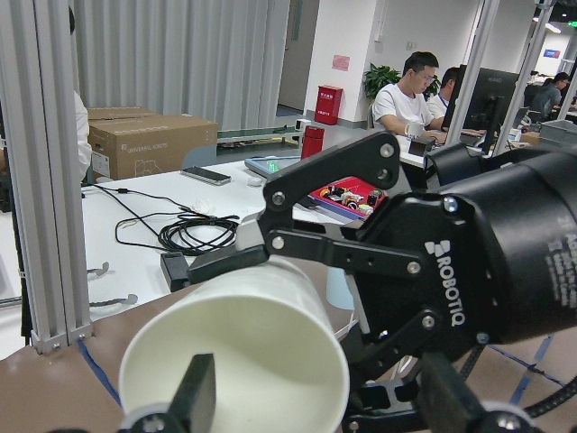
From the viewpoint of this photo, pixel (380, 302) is 0.184 metres away.
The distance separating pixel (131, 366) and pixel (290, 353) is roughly 0.059 metres.
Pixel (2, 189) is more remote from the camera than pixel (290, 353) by 0.855 metres.
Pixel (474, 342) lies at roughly 0.185 metres from the camera.
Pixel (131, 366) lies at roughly 0.152 metres from the camera.
